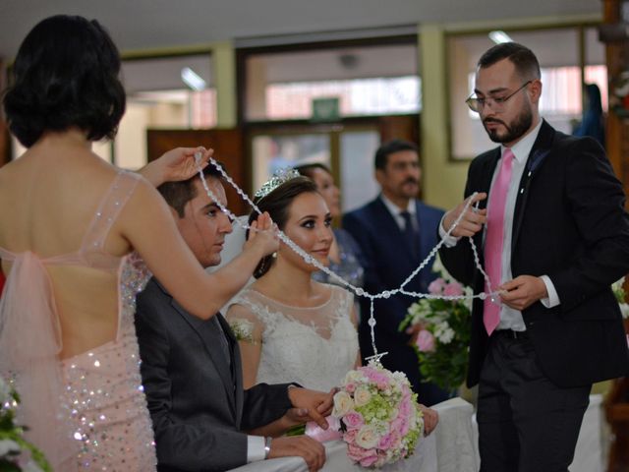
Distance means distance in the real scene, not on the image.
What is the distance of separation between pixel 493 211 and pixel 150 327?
1.25 meters

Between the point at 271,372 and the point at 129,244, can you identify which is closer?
the point at 129,244

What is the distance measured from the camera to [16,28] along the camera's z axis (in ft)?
30.9

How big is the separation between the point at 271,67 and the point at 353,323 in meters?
7.20

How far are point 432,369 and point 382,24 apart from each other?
6.40m

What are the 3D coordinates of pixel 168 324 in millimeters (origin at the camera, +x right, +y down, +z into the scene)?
(-367, 221, 2424)

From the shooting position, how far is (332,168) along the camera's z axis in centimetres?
1005

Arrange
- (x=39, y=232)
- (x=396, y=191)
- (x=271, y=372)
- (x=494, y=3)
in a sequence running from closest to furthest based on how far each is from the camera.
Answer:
(x=39, y=232)
(x=271, y=372)
(x=396, y=191)
(x=494, y=3)

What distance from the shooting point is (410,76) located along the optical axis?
391 inches

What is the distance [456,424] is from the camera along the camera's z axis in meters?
3.19

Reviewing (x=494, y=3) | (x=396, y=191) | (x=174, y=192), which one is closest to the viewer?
(x=174, y=192)

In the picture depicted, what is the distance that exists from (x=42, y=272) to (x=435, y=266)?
238cm

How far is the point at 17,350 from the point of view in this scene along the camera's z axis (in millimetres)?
2082

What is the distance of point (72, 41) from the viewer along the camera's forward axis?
2.04 metres

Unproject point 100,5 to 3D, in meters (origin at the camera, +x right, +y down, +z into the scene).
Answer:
(-1.95, -2.10, 8.79)

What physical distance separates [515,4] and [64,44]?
7.60m

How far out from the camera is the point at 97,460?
6.92 feet

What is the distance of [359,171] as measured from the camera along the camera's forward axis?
10.0 m

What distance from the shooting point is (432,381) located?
401 cm

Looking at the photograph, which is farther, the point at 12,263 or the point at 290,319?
the point at 290,319

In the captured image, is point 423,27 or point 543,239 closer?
point 543,239

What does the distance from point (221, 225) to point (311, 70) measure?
26.0 ft

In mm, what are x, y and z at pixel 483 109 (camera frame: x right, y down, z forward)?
(535, -401, 3061)
